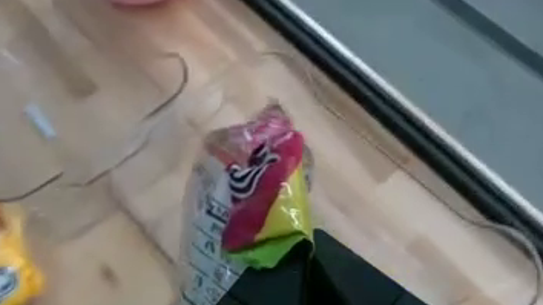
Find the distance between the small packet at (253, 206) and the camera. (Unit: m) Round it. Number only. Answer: 0.10
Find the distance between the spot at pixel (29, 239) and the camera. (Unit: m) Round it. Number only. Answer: 0.41
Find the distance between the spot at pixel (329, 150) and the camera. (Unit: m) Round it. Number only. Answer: 0.46
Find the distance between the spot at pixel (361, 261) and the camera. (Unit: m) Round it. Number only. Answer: 0.09
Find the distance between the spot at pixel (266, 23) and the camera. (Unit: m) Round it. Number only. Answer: 0.54
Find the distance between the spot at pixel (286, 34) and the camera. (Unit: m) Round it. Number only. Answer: 0.53
